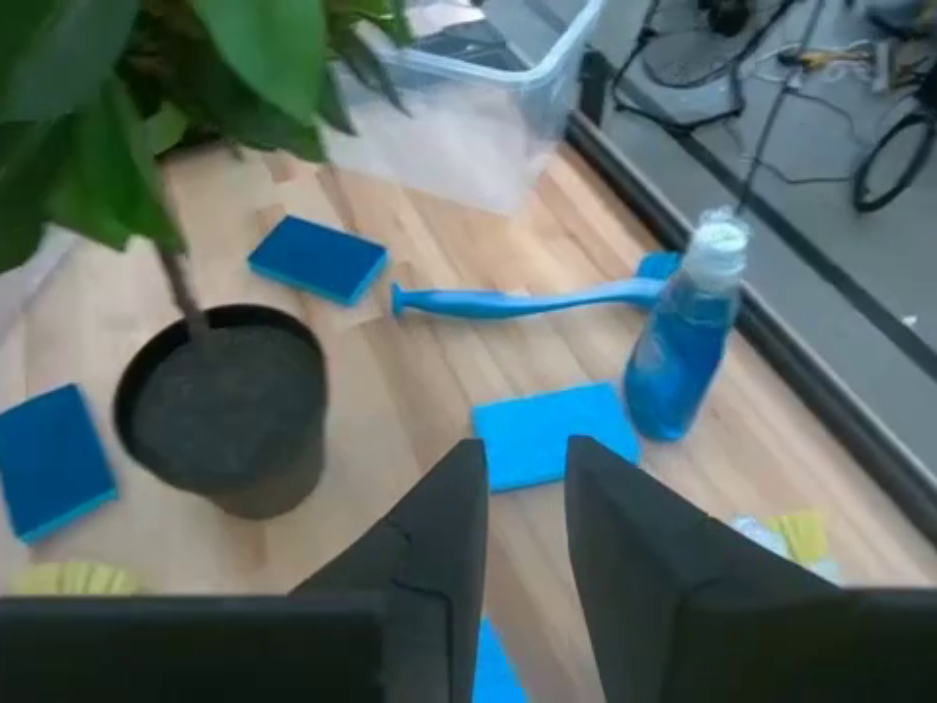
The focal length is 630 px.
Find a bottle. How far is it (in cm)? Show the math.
Position in the image: (680, 348)
Endpoints: (653, 309), (725, 341)
Size in pixels = sqrt((725 - 653)**2 + (341 - 309)**2) = 79 px
Physical size ~ 4.6 cm
Depth = focal length * physical size / size in pixels = 630 * 4.6 / 79 = 36.7 cm
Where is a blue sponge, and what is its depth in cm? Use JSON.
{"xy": [55, 477], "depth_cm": 41.9}
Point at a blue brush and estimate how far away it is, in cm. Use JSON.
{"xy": [459, 303], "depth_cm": 49.7}
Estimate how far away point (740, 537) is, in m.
0.069
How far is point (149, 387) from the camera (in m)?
0.375
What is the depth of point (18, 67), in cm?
11.0
